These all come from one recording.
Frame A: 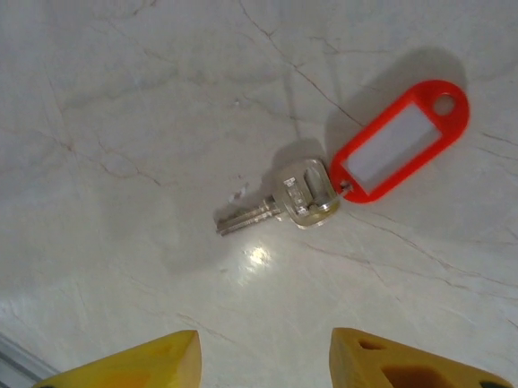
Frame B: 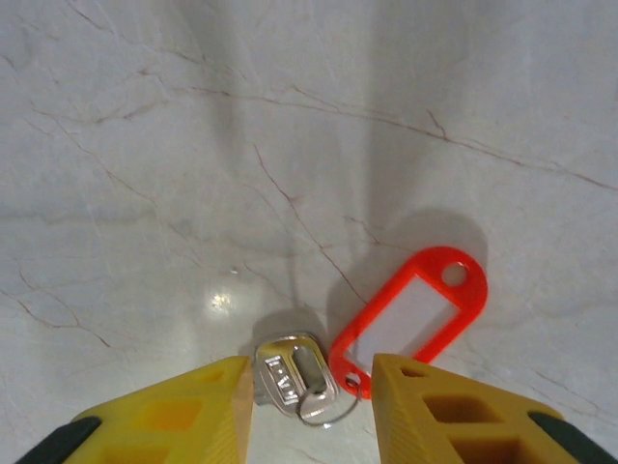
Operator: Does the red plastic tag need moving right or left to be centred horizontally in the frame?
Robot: left
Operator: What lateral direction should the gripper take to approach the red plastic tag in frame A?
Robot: right
